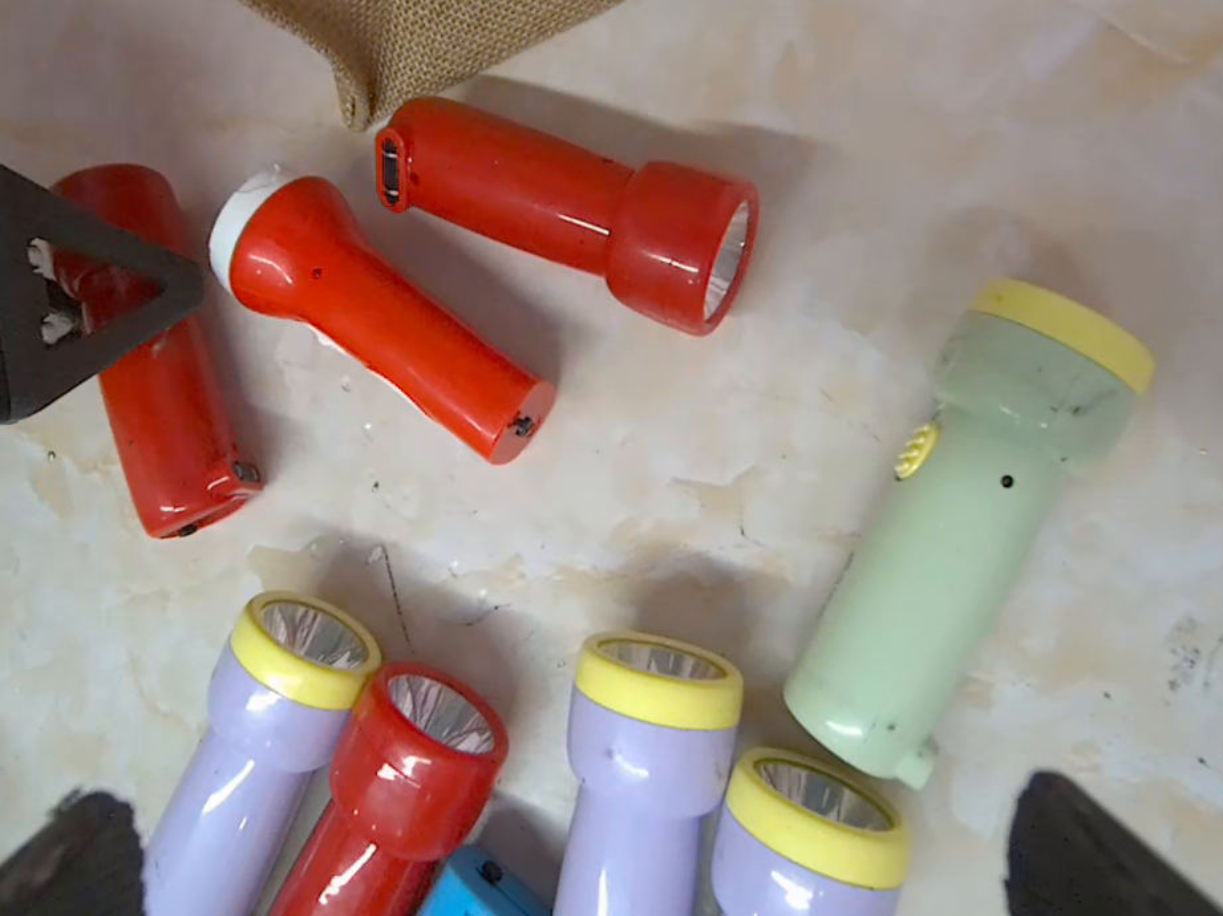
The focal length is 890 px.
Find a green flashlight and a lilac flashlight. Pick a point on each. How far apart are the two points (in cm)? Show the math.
Green flashlight: pixel (1044, 375), depth ≈ 22.1 cm
Lilac flashlight: pixel (653, 712), depth ≈ 23.0 cm
Gap across the image ≈ 12.6 cm
Depth gap = 23.0 - 22.1 = 0.9 cm
Distance = sqrt(gap across the image^2 + depth gap^2) = sqrt(12.6^2 + 0.9^2) = 12.6 cm
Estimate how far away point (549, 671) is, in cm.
28.3
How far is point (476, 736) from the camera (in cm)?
26.1
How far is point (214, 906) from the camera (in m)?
0.266
